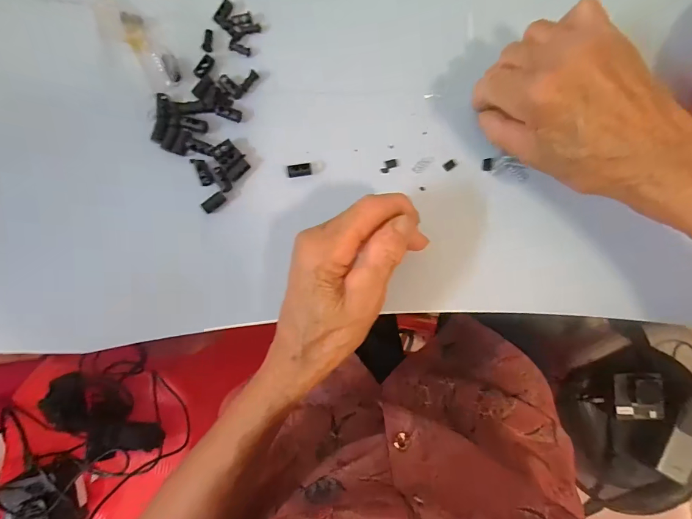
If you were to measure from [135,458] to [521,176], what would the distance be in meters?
0.545

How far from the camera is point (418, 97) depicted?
11.21 inches

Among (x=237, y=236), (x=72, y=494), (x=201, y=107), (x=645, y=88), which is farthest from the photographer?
(x=72, y=494)

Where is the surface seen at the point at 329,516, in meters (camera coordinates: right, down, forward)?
(-0.010, 0.153, 0.222)

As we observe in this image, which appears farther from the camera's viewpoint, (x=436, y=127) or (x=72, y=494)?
(x=72, y=494)

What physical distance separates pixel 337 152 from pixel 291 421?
269 millimetres

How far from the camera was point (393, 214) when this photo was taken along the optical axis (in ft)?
0.728

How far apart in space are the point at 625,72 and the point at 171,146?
0.939 ft

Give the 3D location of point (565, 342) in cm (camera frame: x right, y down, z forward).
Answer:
(39.5, 14.9, 66.5)

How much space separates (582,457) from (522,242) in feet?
1.935

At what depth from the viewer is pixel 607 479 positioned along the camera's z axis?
2.093ft

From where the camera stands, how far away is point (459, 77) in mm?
283

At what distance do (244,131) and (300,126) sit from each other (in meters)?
0.042

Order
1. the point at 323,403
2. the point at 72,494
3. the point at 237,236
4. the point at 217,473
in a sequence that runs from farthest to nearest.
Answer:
the point at 72,494 > the point at 323,403 > the point at 237,236 > the point at 217,473

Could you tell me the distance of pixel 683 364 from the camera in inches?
25.47

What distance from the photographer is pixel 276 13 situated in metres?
0.290

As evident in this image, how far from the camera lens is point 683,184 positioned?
0.188m

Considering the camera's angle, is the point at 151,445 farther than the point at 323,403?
Yes

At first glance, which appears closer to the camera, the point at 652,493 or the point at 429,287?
the point at 429,287

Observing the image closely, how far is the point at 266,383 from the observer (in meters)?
0.228

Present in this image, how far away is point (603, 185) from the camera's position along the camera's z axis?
0.208 metres

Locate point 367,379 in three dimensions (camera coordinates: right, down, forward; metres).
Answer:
(0.022, 0.127, 0.393)

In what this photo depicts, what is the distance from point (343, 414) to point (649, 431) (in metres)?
0.562
